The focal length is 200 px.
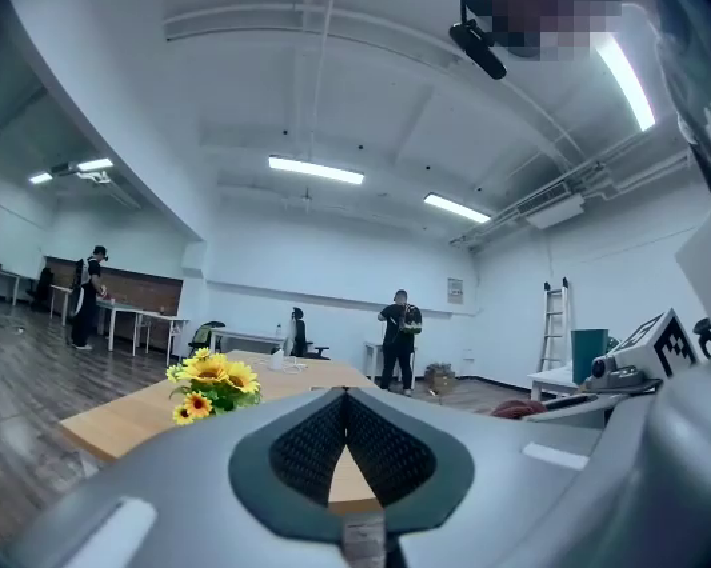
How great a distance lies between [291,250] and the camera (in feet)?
11.67

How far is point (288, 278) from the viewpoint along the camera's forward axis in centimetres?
347.2

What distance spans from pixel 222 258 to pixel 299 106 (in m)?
2.74

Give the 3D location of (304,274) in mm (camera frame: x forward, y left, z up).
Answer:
(3555, 915, 185)

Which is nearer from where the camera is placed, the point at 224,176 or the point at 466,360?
the point at 224,176

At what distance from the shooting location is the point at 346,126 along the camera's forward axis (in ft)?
7.44

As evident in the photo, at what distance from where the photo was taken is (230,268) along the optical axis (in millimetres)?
3215

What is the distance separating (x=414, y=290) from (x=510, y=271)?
2084mm

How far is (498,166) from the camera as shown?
2.50 metres

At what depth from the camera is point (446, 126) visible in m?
2.10

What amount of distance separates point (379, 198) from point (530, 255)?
3.11 metres

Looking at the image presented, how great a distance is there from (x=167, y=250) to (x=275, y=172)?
255.4 centimetres

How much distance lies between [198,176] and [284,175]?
54.48 inches

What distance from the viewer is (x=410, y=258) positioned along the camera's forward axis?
4127mm

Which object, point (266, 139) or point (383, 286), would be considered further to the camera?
point (383, 286)

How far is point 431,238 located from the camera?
4360 millimetres

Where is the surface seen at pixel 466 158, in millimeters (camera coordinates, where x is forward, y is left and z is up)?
(2525, -1650, 1871)

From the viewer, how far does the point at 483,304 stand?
13.717 ft

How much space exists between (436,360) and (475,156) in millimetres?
3765

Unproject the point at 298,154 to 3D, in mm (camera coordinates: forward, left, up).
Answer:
(2580, 814, 1904)
